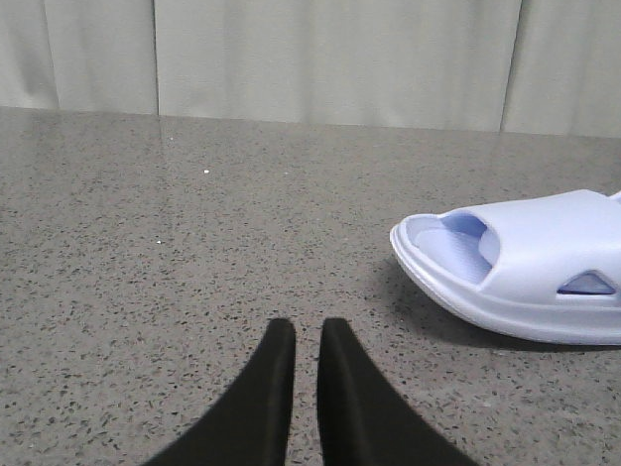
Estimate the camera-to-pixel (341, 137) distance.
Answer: 573 mm
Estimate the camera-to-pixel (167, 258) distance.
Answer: 307 mm
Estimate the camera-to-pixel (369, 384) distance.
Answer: 85 mm
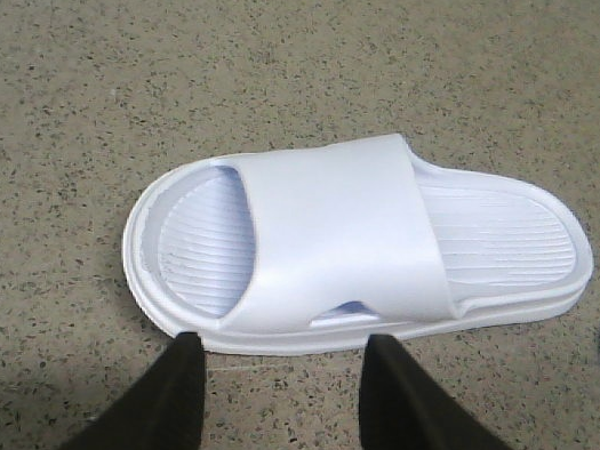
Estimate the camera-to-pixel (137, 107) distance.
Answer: 292 mm
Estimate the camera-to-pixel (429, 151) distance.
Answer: 347 mm
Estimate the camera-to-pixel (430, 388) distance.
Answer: 93 mm
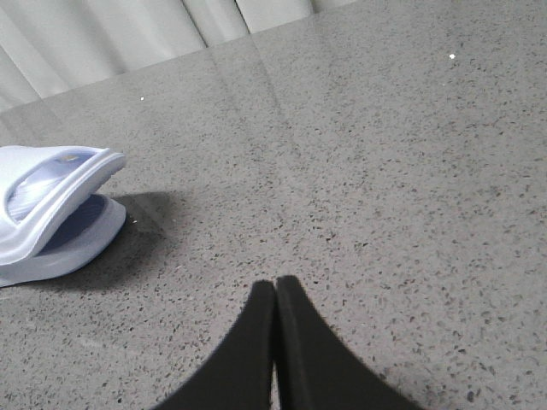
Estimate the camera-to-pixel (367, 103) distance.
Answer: 342 mm
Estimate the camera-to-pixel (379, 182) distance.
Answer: 267 mm
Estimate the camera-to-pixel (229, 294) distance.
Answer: 245 mm
